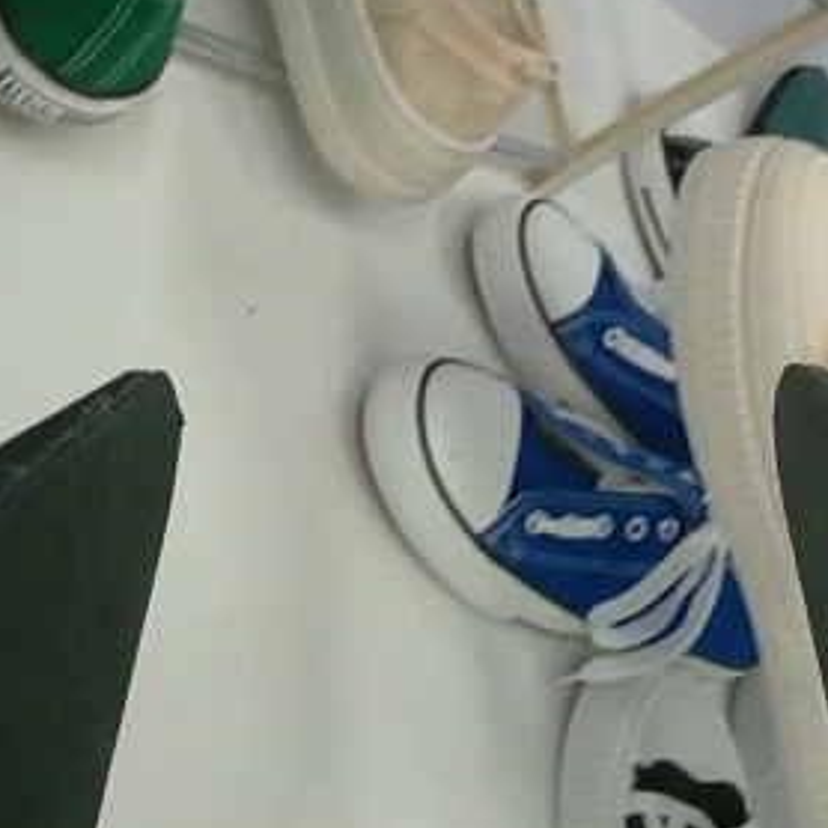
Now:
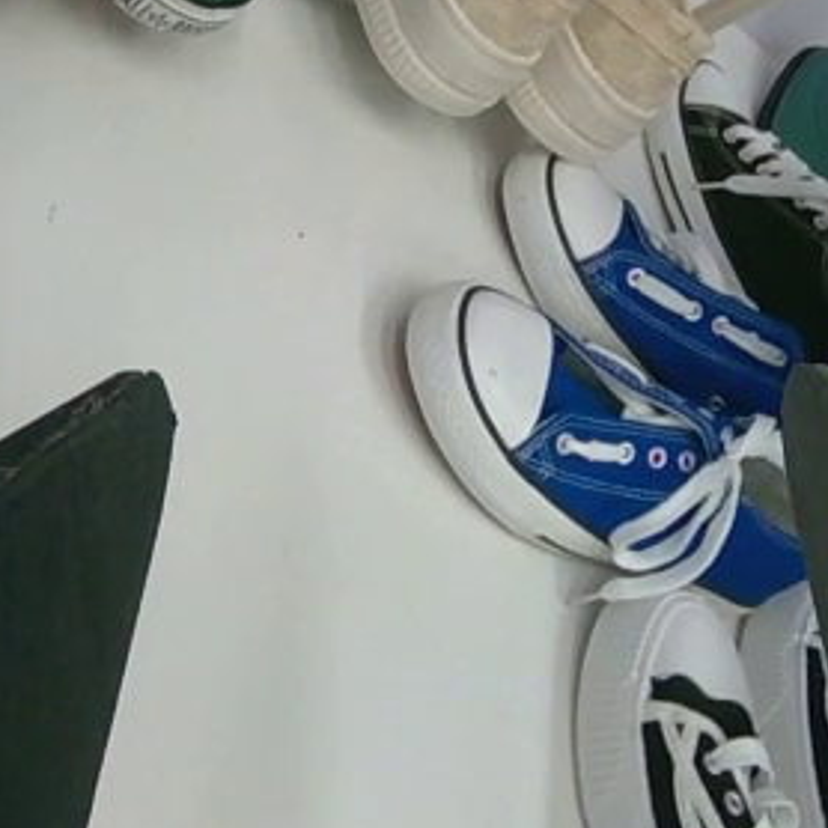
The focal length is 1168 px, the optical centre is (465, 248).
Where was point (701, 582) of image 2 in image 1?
[688, 654]
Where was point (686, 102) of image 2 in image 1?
[668, 136]
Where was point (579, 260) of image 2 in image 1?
[553, 321]
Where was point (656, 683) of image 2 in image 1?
[640, 771]
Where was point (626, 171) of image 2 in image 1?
[606, 211]
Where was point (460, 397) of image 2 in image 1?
[421, 481]
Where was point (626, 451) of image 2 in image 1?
[603, 524]
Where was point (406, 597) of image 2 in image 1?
[368, 698]
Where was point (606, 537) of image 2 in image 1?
[584, 616]
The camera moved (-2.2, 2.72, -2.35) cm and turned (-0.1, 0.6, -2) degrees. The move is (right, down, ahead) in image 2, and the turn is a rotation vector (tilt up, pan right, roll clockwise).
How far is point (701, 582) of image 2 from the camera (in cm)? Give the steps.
Match in image 1: (688, 654)
Lens distortion: small
Corrected for the turn = (688, 654) rotated by (0.1, -0.6, 2) degrees = (661, 658)
Parallax in y = 658 - 582 = 76 px
Pixels from centre = 658 - 248 = 410 px
Depth = (focal length · move down - pixels from centre · move ahead) / parallax = (1168 · 2.72 - 410 · (-2.35)) / 76 = (3176.96 - (-963.5)) / 76 = 4140.46 / 76 = 54.5 cm
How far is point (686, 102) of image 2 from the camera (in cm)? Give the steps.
Match in image 1: (668, 136)
Lens distortion: small
Corrected for the turn = (668, 136) rotated by (0.1, -0.6, 2) degrees = (659, 141)
Parallax in y = 141 - 102 = 39 px
Pixels from centre = 141 - 248 = -107 px
Depth = (focal length · move down - pixels from centre · move ahead) / parallax = (1168 · 2.72 - (-107) · (-2.35)) / 39 = (3176.96 - 251.45) / 39 = 2925.51 / 39 = 75.0 cm
